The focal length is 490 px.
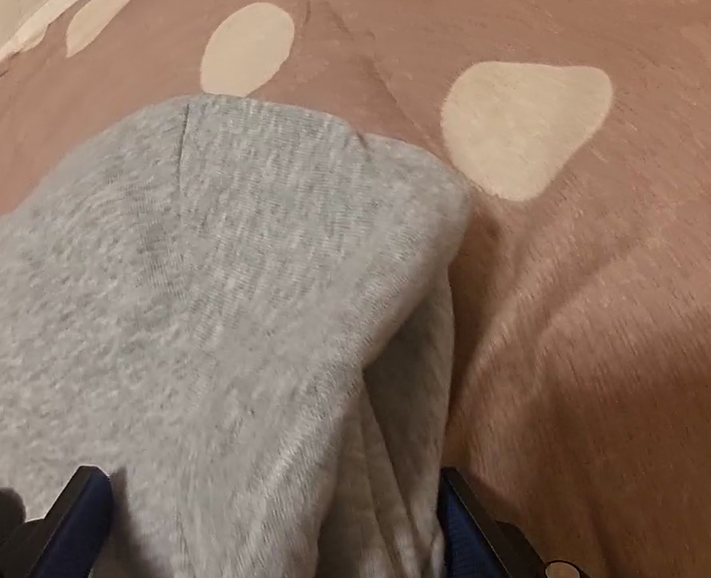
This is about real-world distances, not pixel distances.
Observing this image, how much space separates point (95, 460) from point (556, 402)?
0.362ft

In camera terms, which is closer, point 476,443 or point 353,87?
point 476,443

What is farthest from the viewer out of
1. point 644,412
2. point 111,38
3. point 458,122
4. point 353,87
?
point 111,38

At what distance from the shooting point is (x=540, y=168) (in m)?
0.138

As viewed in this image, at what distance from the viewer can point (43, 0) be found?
46.1 centimetres

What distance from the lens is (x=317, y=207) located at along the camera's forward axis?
10.5 cm

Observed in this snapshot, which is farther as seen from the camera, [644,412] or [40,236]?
[40,236]

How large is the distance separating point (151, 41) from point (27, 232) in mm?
211

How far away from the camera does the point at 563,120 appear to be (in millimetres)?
142

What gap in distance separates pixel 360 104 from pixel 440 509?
0.521 feet

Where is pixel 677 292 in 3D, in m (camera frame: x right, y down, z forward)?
(0.079, -0.002, 0.102)

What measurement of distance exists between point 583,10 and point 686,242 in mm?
121

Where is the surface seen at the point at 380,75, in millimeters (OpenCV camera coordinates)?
(13, -92, 200)

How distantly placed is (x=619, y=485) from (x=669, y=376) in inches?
1.06

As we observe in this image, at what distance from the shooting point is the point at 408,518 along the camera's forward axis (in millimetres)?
88

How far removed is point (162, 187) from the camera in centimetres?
12.4

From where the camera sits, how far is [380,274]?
88mm

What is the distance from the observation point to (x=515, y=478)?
10.0cm

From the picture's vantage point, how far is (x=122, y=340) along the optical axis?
0.113m

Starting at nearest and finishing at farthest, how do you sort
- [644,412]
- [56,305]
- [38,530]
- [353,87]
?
[38,530] < [644,412] < [56,305] < [353,87]

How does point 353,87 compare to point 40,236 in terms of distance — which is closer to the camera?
point 40,236

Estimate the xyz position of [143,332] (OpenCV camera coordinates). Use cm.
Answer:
(-5.1, 1.0, 11.1)

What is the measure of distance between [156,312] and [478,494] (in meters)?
0.086
